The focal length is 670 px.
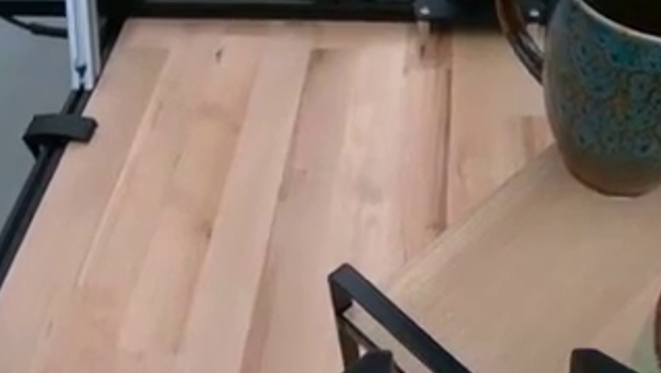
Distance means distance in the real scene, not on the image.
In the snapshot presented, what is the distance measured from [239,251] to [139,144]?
157 millimetres

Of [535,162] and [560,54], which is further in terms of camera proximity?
[535,162]

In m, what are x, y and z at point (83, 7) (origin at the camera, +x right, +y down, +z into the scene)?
(-0.225, -0.164, 0.680)

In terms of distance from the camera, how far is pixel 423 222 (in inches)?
21.02

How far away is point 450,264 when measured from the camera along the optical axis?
0.324m

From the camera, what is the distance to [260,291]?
507mm

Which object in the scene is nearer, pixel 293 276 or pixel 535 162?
pixel 535 162

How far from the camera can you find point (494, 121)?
59.8 centimetres

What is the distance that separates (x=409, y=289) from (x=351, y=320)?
0.032 m

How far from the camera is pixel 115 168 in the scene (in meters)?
0.606

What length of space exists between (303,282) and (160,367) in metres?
0.116

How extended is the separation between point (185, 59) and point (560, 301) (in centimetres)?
49.4

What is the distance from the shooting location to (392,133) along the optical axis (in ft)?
1.968

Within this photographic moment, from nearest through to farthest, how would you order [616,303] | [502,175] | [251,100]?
[616,303] < [502,175] < [251,100]

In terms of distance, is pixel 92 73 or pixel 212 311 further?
pixel 92 73

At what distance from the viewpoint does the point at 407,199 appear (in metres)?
0.550

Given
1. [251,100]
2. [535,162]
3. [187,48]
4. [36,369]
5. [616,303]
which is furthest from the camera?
[187,48]

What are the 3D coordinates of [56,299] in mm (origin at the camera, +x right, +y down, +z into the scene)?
(-201, 86, 524)

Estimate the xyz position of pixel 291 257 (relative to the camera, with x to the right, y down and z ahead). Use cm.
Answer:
(-2.9, 5.6, 52.4)

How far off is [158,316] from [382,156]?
0.223m

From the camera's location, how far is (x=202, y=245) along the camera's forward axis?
54.1 centimetres

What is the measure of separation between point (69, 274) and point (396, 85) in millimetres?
322

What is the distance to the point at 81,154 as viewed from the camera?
2.043 ft
